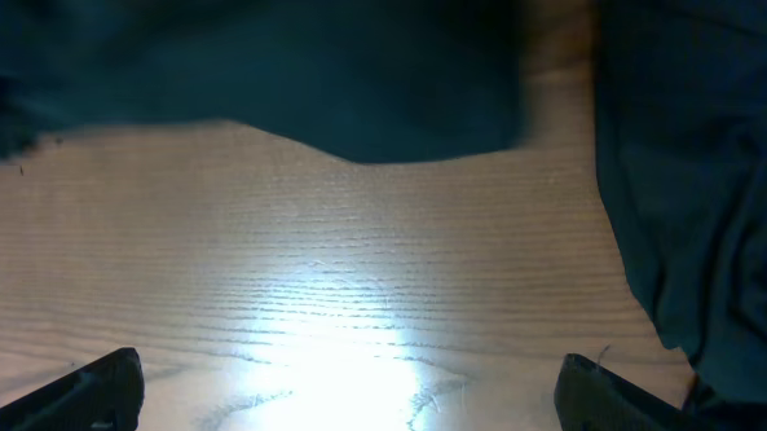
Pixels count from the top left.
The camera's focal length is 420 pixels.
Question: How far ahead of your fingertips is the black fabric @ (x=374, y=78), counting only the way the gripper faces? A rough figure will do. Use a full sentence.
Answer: The black fabric @ (x=374, y=78) lies ahead of the gripper tips, along the gripper axis, by 7 in.

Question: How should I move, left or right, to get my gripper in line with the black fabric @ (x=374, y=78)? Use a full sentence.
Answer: To reach the black fabric @ (x=374, y=78), the hand has to go right.

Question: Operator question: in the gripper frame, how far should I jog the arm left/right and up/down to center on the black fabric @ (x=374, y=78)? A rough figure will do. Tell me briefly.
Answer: Move 1 in to the right and 2 in up.

